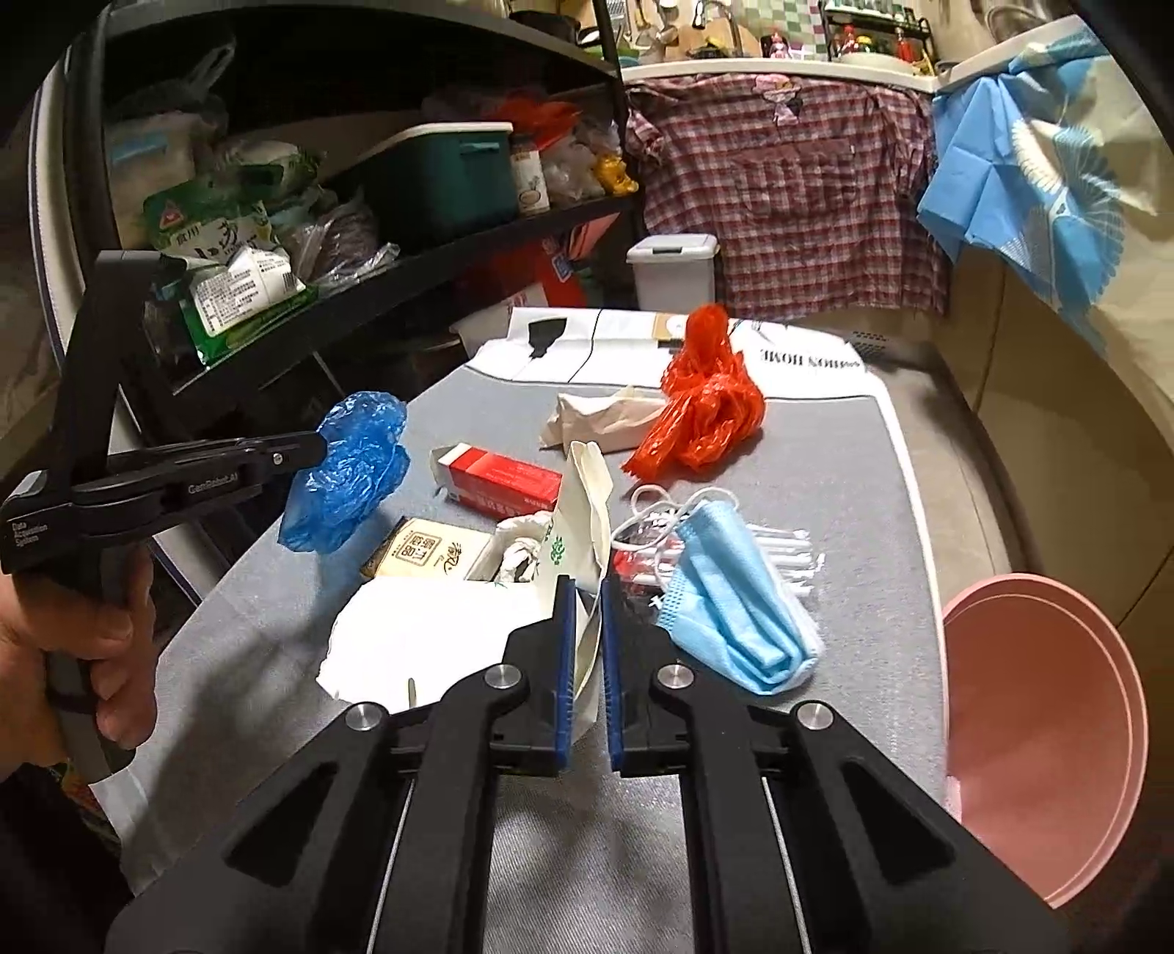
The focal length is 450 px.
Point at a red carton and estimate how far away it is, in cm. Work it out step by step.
Pixel: (486, 481)
Edge pixels: (483, 512), (501, 455)
Size in pixels = √((501 - 483)² + (512 - 455)²) = 60 px
True size ≈ 4.1 cm
Distance = focal length · true size / size in pixels = 450 · 4.1 / 60 = 30.7 cm
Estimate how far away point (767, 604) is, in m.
0.181
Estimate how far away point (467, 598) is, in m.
0.183
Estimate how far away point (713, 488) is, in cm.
28.9
